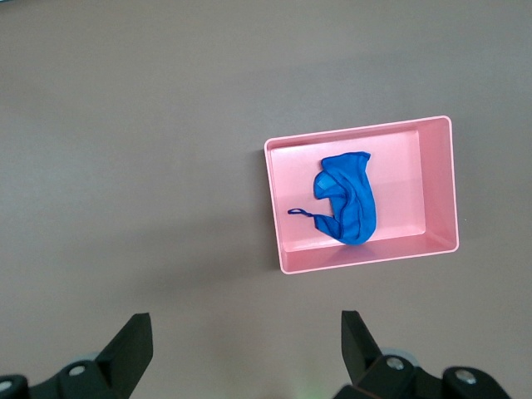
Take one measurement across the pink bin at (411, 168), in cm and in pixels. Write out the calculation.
Real size ≈ 33.3 cm
Opposite edges: (273, 207), (454, 183)
Size in the image = √((454 − 273)² + (207 − 183)²) = 183 px
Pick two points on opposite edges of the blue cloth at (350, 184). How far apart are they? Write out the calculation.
Real size ≈ 18.0 cm
Opposite edges: (324, 233), (368, 154)
Size in the image = √((368 − 324)² + (233 − 154)²) = 90 px
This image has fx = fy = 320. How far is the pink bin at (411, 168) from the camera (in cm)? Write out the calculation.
Distance = focal length × real size ÷ size in the image = 320 × 33.3 ÷ 183 = 58.2 cm
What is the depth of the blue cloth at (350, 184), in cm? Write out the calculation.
Distance = focal length × real size ÷ size in the image = 320 × 18.0 ÷ 90 = 64.0 cm
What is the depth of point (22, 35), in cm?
61.9
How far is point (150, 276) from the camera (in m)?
0.681
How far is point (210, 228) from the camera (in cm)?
66.7
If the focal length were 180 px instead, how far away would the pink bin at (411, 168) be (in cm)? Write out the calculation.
Distance = focal length × real size ÷ size in the image = 180 × 33.3 ÷ 183 = 32.8 cm
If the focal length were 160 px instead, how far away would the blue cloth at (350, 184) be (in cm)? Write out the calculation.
Distance = focal length × real size ÷ size in the image = 160 × 18.0 ÷ 90 = 32.0 cm
